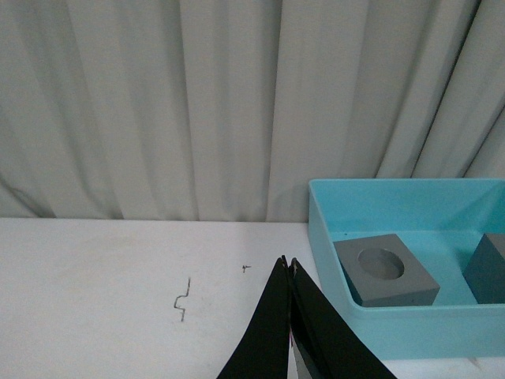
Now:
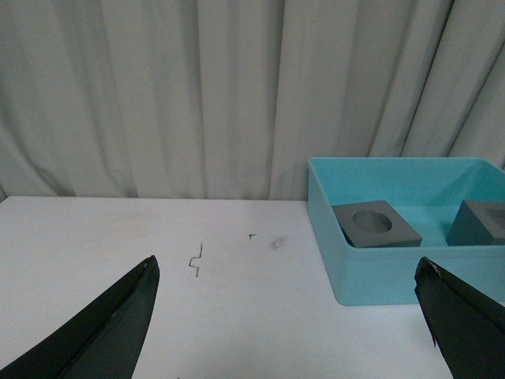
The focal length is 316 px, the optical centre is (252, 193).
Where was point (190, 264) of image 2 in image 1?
[175, 305]
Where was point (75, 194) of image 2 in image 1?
[54, 215]
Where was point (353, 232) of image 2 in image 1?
[360, 279]
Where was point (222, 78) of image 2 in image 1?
[211, 93]
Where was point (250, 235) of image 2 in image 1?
[244, 267]
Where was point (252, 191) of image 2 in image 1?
[247, 213]
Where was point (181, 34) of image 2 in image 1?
[162, 43]
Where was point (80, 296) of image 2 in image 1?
[48, 347]
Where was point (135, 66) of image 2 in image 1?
[110, 81]
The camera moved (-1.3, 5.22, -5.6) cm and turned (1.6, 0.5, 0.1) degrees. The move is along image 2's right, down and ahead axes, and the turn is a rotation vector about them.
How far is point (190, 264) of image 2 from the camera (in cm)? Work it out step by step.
Match in image 1: (175, 305)
Lens distortion: small
Corrected for the turn = (175, 305) rotated by (-1.6, -0.5, -0.1) degrees = (171, 315)
Shift in y = 315 - 264 = 51 px
Pixels from centre = 315 - 193 = 122 px
Depth = (focal length * move down - pixels from centre * move ahead) / shift = (316 * 5.22 - 122 * (-5.6)) / 51 = (1649.52 - (-683.2)) / 51 = 2332.72 / 51 = 45.7 cm
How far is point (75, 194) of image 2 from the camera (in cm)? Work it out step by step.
Match in image 1: (54, 215)
Lens distortion: small
Corrected for the turn = (54, 215) rotated by (-1.6, -0.5, -0.1) degrees = (50, 224)
Shift in y = 224 - 194 = 30 px
Pixels from centre = 224 - 193 = 31 px
Depth = (focal length * move down - pixels from centre * move ahead) / shift = (316 * 5.22 - 31 * (-5.6)) / 30 = (1649.52 - (-173.6)) / 30 = 1823.12 / 30 = 60.8 cm
